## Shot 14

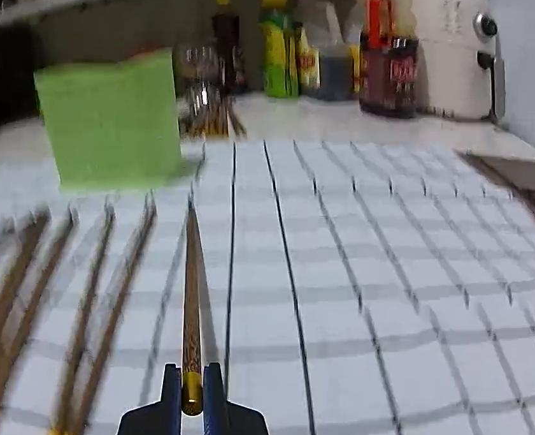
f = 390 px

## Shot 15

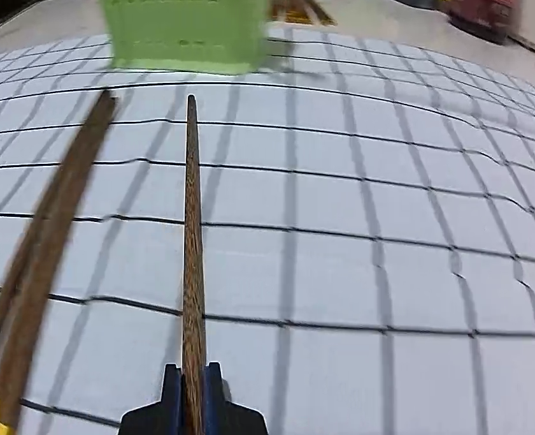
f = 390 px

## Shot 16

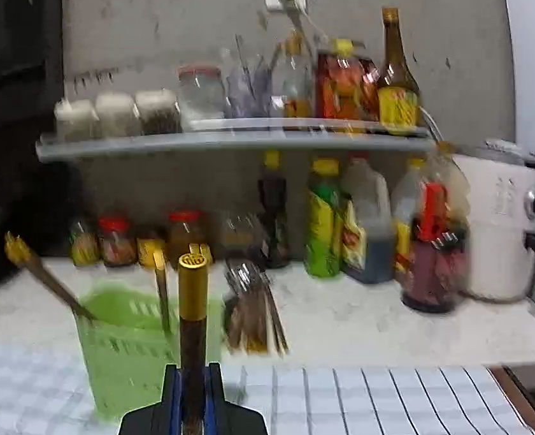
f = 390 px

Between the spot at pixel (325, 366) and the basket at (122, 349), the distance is 0.279 m.
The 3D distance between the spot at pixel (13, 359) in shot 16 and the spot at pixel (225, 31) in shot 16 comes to 0.750 m.
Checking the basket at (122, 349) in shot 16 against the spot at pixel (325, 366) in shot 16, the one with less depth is the basket at (122, 349) in shot 16.
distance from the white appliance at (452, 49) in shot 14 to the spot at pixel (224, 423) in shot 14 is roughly 0.798 m
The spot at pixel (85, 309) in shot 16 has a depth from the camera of 0.338 m.
